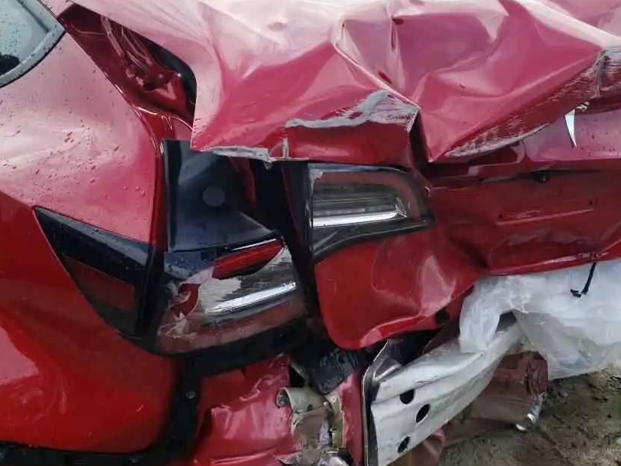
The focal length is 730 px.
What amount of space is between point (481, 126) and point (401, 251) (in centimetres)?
27

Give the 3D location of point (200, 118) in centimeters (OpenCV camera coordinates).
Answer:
(-16, -17, 109)

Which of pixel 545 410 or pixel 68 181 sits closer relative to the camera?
pixel 68 181

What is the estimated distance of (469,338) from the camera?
147 centimetres

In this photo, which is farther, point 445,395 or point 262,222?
point 445,395

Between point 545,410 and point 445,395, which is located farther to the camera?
point 545,410

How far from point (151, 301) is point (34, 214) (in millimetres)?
253

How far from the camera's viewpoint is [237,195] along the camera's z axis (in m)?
1.23

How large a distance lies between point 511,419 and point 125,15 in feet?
5.13

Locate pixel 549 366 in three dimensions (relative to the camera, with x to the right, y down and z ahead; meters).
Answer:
(0.55, 0.31, 1.65)

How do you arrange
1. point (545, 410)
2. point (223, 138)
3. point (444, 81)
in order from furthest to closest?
point (545, 410)
point (444, 81)
point (223, 138)

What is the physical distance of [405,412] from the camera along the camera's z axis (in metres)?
1.41

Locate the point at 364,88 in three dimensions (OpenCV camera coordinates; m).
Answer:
(0.08, -0.22, 1.12)

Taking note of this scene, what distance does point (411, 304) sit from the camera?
52.7 inches

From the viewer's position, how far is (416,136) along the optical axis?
48.9 inches

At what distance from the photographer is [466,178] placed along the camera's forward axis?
1.32 m

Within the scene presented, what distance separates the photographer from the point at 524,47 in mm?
1293

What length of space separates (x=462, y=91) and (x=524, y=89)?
0.11 m

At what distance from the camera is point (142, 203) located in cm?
118

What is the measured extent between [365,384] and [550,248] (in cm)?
48

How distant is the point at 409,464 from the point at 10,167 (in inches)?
41.7

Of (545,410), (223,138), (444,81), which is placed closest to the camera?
(223,138)

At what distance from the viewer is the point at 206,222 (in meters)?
1.19
